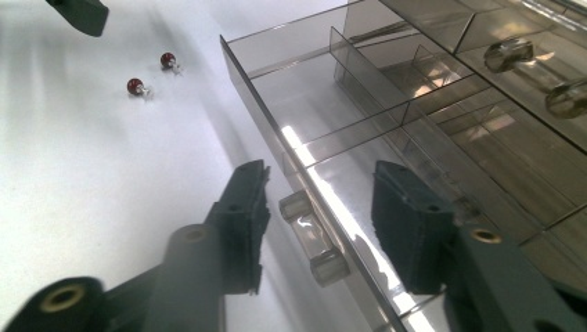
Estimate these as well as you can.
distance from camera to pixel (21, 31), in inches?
about 10.0 inches
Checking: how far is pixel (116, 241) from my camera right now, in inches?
about 5.7 inches
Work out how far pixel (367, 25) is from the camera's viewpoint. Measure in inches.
about 7.6 inches
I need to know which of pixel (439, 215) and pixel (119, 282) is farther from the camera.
pixel (119, 282)
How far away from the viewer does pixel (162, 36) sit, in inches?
about 10.1 inches
